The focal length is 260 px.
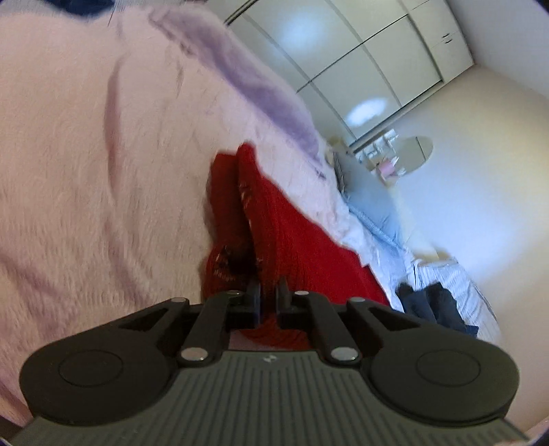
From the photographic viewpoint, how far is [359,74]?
1.937m

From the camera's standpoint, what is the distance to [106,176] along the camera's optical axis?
6.67 inches

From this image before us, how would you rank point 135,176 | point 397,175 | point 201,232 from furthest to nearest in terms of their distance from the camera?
point 397,175 > point 201,232 > point 135,176

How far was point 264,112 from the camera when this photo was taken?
2.407 feet

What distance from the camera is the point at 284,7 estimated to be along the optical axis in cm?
152.3

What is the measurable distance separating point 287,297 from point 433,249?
1.591 meters

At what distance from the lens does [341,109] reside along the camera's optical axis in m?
2.205

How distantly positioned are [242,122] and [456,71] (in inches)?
101.09

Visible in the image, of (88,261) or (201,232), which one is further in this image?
(201,232)

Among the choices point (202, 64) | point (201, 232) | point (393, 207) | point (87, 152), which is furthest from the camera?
point (393, 207)

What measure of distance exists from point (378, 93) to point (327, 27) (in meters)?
0.792

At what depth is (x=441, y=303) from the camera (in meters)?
0.894

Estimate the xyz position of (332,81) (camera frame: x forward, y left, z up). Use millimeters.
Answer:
(2002, -553, 1236)

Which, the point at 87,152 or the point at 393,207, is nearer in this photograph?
the point at 87,152

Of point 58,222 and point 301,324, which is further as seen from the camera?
point 58,222

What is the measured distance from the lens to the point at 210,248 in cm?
23.4

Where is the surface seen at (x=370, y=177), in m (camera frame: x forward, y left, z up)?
(1.064, -0.438, 0.189)

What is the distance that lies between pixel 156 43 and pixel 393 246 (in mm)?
1118

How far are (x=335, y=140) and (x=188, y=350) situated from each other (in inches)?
101.73

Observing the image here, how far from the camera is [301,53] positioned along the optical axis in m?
1.832

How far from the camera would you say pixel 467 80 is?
173.1 cm

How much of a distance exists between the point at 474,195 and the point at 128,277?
202.4 centimetres

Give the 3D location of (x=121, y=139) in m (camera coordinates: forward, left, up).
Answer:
(0.203, 0.138, 0.075)
